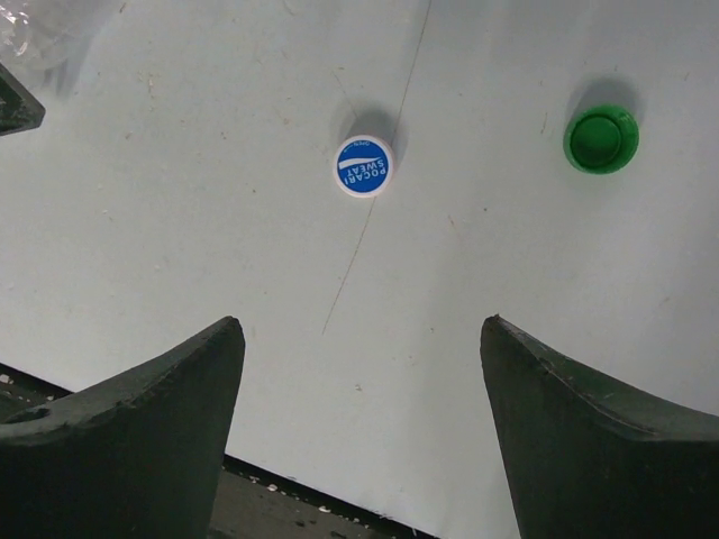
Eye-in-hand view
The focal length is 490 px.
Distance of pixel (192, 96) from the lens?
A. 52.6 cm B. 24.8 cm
B. 24.8 cm
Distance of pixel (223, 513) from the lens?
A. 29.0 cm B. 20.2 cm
A. 29.0 cm
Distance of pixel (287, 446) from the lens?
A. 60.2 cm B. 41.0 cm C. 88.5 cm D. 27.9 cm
D. 27.9 cm
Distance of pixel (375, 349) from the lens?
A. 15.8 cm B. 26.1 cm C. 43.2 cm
B. 26.1 cm
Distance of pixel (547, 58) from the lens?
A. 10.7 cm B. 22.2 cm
B. 22.2 cm
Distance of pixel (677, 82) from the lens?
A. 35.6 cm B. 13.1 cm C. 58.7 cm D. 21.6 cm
D. 21.6 cm
